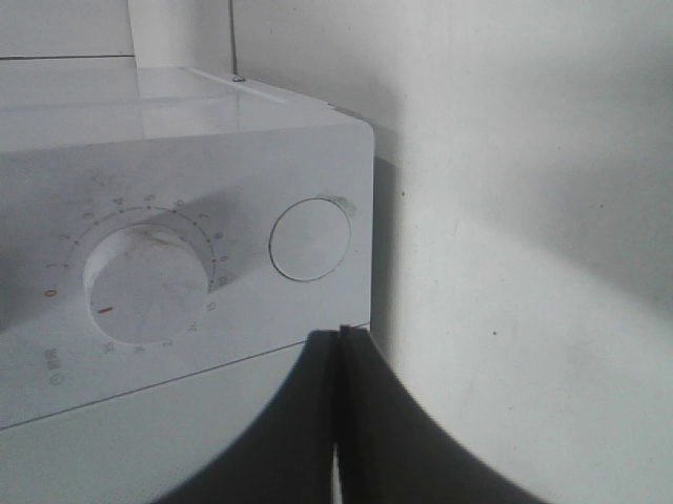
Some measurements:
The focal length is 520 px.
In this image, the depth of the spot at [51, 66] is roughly 84.3 centimetres.
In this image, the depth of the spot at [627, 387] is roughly 14.4 centimetres.
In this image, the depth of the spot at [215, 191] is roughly 18.7 centimetres.
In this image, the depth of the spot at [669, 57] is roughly 12.1 centimetres.
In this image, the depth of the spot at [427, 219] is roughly 21.6 centimetres.
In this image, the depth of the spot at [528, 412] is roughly 18.0 centimetres.
